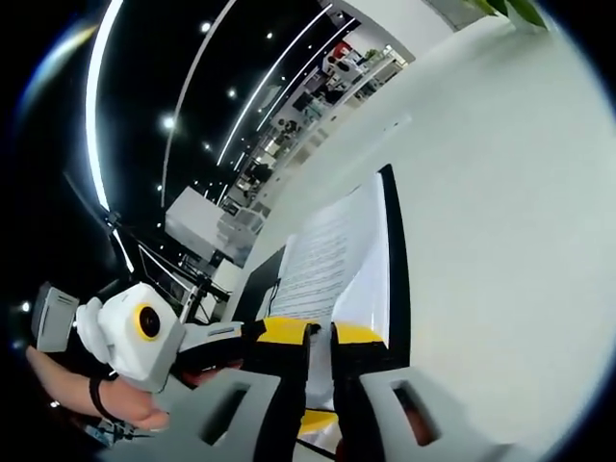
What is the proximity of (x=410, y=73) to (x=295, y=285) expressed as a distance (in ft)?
2.328

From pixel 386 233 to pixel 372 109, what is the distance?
1.796 feet

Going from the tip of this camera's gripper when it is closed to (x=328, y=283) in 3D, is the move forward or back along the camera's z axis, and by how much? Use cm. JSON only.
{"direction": "forward", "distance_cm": 8.0}

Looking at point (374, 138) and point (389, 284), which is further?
point (374, 138)

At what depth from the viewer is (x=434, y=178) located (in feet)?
0.544

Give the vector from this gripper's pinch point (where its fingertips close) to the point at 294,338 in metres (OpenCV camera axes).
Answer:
(-0.014, -0.014, -0.040)

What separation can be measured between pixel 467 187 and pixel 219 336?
0.794 ft

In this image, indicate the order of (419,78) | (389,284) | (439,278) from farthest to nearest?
(419,78) > (389,284) > (439,278)

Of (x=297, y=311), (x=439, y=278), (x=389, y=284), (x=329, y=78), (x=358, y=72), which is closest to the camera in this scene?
(x=439, y=278)

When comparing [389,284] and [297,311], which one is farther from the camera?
[297,311]

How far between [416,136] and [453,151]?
9.4cm

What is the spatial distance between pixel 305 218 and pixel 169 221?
189.60 inches

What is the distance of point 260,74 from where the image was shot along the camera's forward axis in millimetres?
3488

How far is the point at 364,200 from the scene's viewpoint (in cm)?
25.0

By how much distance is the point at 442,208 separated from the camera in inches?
5.57

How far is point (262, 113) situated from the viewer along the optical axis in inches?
188.16

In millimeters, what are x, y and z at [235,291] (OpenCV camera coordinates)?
(-276, 191, 645)

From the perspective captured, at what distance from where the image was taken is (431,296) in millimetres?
111

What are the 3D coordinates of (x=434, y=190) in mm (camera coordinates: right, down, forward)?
(108, -41, 159)

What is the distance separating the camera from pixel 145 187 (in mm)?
2811

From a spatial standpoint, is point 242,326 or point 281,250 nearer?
point 242,326

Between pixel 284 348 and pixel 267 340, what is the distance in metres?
0.010

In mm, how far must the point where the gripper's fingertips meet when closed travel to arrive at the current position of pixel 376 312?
41

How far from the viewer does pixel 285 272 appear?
315 mm

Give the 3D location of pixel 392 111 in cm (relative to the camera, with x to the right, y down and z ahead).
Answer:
(17.4, -28.3, 37.7)

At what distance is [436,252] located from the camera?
12.7cm

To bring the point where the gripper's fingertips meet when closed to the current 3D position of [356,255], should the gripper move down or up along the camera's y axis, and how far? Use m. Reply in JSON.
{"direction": "up", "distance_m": 0.042}
